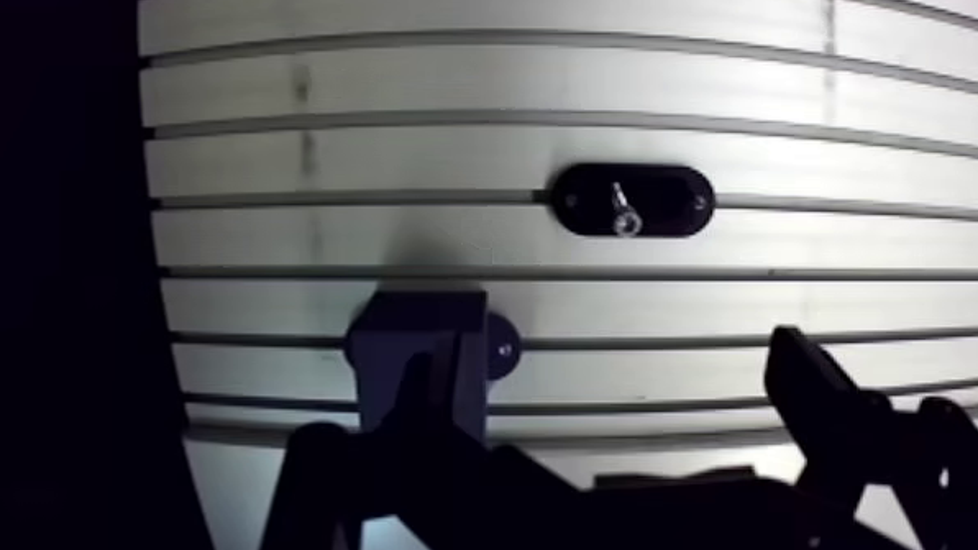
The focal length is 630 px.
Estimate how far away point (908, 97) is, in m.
0.373
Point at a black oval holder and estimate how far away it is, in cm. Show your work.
Pixel: (678, 201)
Endpoints: (545, 200), (716, 200)
Size in the image = 716 - 545 = 171 px
Actual size ≈ 10.9 cm
Distance from the camera = focal length · actual size / size in the image = 630 · 10.9 / 171 = 40.2 cm
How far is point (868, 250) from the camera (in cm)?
40.6
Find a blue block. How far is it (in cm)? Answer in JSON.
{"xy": [401, 320], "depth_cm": 36.0}
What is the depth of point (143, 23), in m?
0.354
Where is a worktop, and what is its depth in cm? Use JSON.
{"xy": [900, 158], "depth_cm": 38.6}
